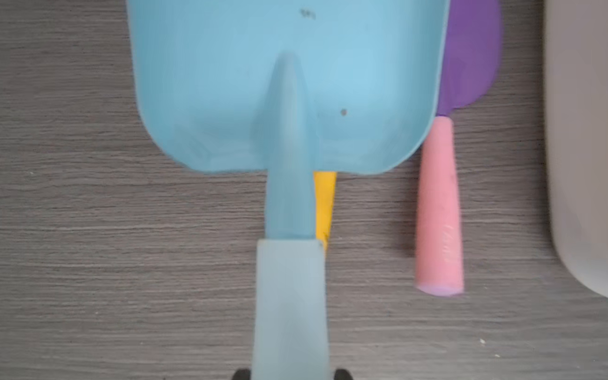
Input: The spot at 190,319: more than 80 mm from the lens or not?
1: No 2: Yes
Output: 2
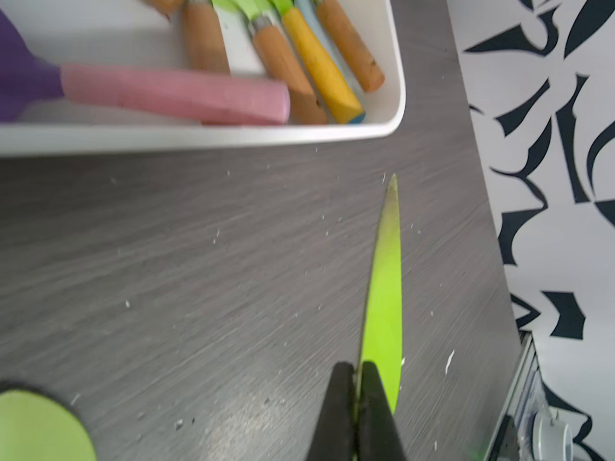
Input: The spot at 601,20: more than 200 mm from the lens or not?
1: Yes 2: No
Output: 1
